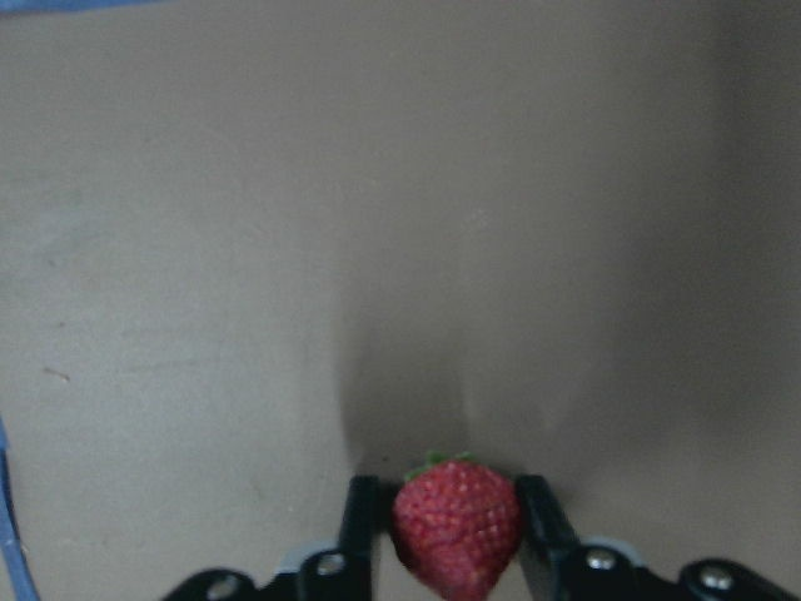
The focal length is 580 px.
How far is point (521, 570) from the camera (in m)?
0.16
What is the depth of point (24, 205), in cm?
13.5
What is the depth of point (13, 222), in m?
0.14
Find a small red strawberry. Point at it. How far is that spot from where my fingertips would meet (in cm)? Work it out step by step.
Where the fingertips would meet: at (446, 511), depth ≈ 16.0 cm
Small red strawberry: at (457, 526), depth ≈ 13.1 cm
Forward = object depth − fingertip depth = 13.1 − 16.0 = -2.9 cm
Right of the fingertips ≈ 0.0 cm
Down from the fingertips ≈ -0.7 cm
Total distance = √(forward² + right² + down²) = √((-2.9)² + 0.0² + (-0.7)²) = 3.0 cm
